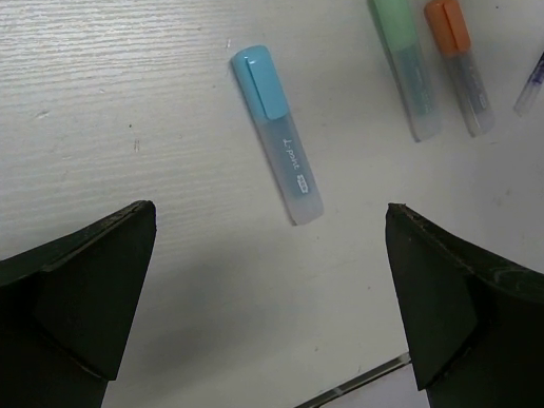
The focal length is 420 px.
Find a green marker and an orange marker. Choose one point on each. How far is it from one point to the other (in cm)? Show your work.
Green marker: pixel (390, 2), depth ≈ 28.6 cm
Orange marker: pixel (444, 16), depth ≈ 31.2 cm
Gap across the image ≈ 4.8 cm
Depth gap = 31.2 - 28.6 = 2.6 cm
Straight-line distance = √(gap across the image² + depth gap²) = √(4.8² + 2.6²) = 5.5 cm
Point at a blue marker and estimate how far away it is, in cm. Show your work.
Position in the image: (252, 63)
Edge pixels: (247, 48), (309, 221)
Apparent size = √((309 - 247)² + (221 - 48)²) = 184 px
True size ≈ 11.8 cm
Distance from the camera = focal length × true size / apparent size = 420 × 11.8 / 184 = 26.9 cm
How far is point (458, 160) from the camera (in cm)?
34.8
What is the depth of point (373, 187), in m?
0.311
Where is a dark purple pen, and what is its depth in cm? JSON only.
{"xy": [524, 103], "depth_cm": 38.2}
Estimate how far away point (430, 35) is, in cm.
32.5
